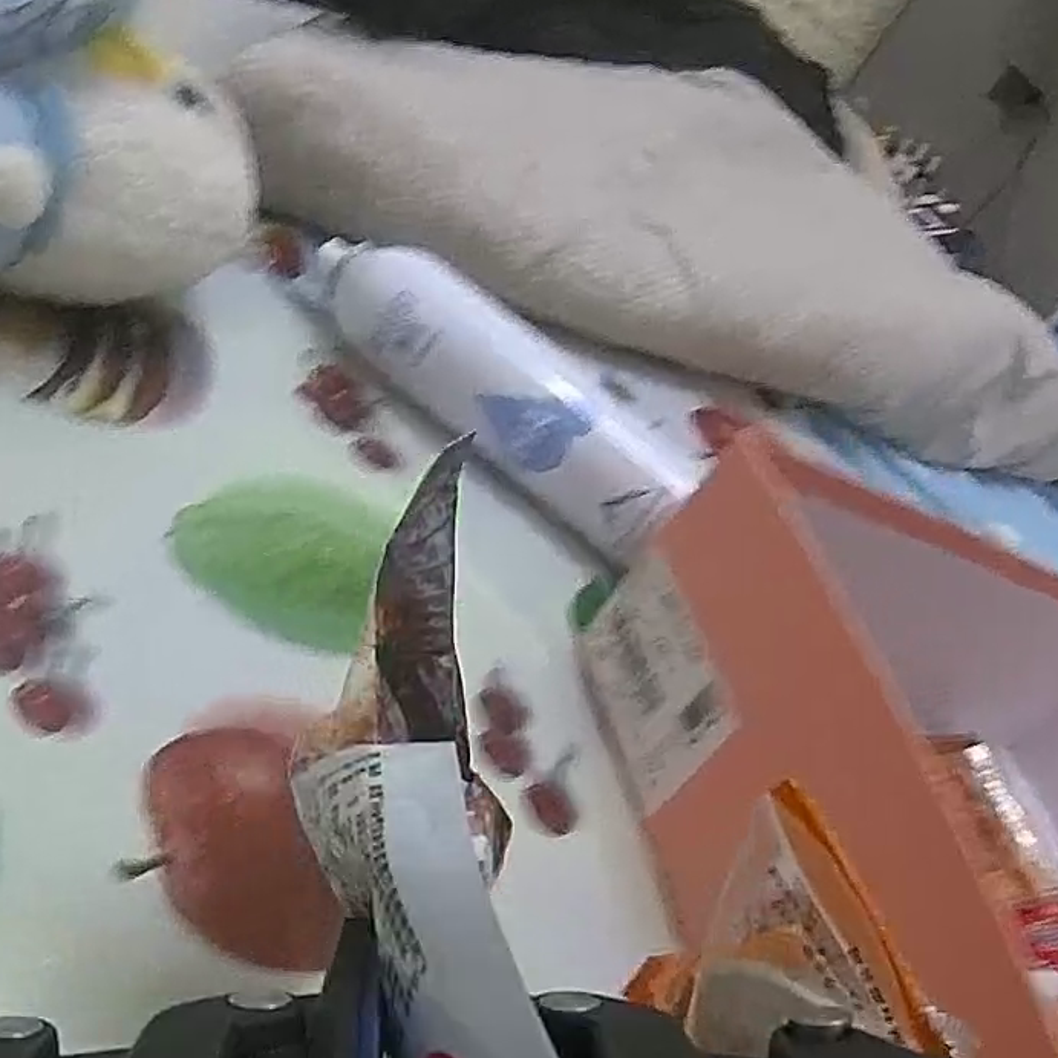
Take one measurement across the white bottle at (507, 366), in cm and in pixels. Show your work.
Physical size ~ 6.2 cm
Edges: (454, 433), (538, 329)
Apparent size = sqrt((538 - 454)**2 + (433 - 329)**2) = 134 px
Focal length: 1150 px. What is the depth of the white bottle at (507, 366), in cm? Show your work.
Depth = focal length * physical size / apparent size = 1150 * 6.2 / 134 = 53.2 cm
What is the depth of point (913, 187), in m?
1.985
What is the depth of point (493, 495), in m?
0.508
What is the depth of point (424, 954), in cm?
11.1
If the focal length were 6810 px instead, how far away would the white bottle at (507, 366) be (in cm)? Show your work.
Depth = focal length * physical size / apparent size = 6810 * 6.2 / 134 = 315.1 cm
